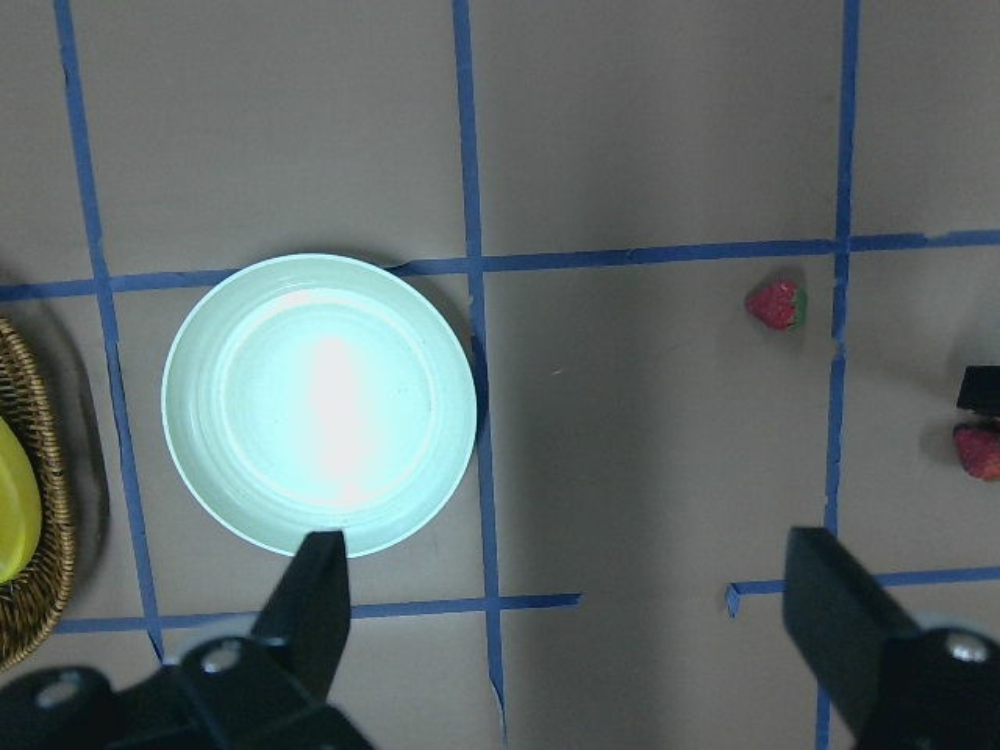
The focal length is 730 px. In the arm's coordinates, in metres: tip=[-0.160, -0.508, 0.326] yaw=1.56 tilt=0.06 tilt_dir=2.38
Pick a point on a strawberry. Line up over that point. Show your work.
Strawberry: pixel (775, 303)
Spot straight below the gripper: (519, 352)
Gap right in the image ≈ 0.159 m
Gap up in the image ≈ 0.031 m
Image right, in the arm's axes = (cos(yaw), sin(yaw)) = (cos(1.56), sin(1.56)) = (0.011, 1.000)
Image up, in the arm's axes = (-sin(yaw), cos(yaw)) = (-1.000, 0.011)
Move = gap right × image right + gap up × image up = 0.159 × (0.011, 1.000) + 0.031 × (-1.000, 0.011) = (-0.029, 0.159) m
Target = tip + move = (-0.160, -0.508) + (-0.029, 0.159) = (-0.189, -0.349) m
Length of the move = √((-0.029)² + 0.159²) = 0.162 m
Lined up before moving (within 0.02 m)? 0.162 ≥ 0.02, so no
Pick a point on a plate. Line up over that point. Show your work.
Plate: pixel (317, 399)
Spot straight below the gripper: (519, 352)
Gap right in the image ≈ -0.133 m
Gap up in the image ≈ -0.027 m
Image right, in the arm's axes = (cos(yaw), sin(yaw)) = (cos(1.56), sin(1.56)) = (0.011, 1.000)
Image up, in the arm's axes = (-sin(yaw), cos(yaw)) = (-1.000, 0.011)
Move = gap right × image right + gap up × image up = -0.133 × (0.011, 1.000) + (-0.027) × (-1.000, 0.011) = (0.026, -0.133) m
Target = tip + move = (-0.160, -0.508) + (0.026, -0.133) = (-0.134, -0.641) m
Length of the move = √(0.026² + (-0.133)²) = 0.136 m
Lined up before moving (within 0.02 m)? 0.136 ≥ 0.02, so no
